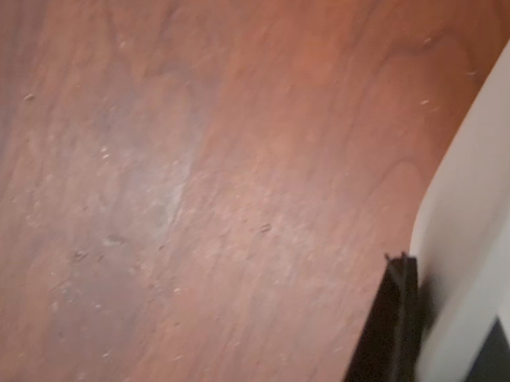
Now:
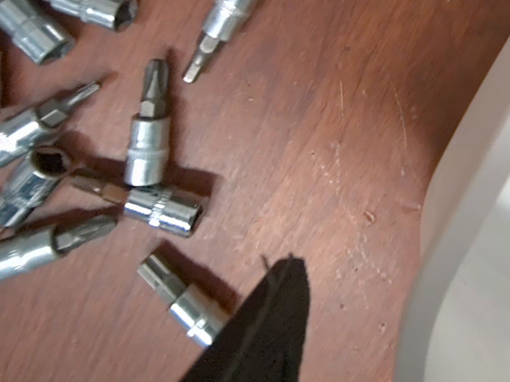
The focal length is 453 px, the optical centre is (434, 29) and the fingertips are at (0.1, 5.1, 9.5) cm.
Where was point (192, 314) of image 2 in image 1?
out of view
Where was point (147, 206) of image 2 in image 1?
out of view
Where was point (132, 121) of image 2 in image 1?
out of view
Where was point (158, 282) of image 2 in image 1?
out of view
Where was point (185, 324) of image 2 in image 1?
out of view
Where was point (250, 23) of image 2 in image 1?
out of view
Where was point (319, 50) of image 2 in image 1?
[4, 102]
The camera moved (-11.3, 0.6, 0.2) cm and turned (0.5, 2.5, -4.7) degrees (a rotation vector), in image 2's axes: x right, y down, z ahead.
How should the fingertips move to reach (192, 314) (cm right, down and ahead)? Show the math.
Match in image 1: out of view, so can't triangulate
Estimated depth: about 13.6 cm
Right of the camera: about -7.3 cm
Down from the camera: about 8.0 cm
Offset = (right, down, depth) - fingertips = (-7.3, 8.0, 13.6) - (0.1, 5.1, 9.5) = (-7.4, 2.9, 4.1) cm
Between the fingers? no
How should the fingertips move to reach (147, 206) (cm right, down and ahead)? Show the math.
Match in image 1: out of view, so can't triangulate
Estimated depth: about 13.0 cm
Right of the camera: about -8.2 cm
Down from the camera: about 4.8 cm
Offset = (right, down, depth) - fingertips = (-8.2, 4.8, 13.0) - (0.1, 5.1, 9.5) = (-8.3, -0.3, 3.5) cm
Between the fingers? no
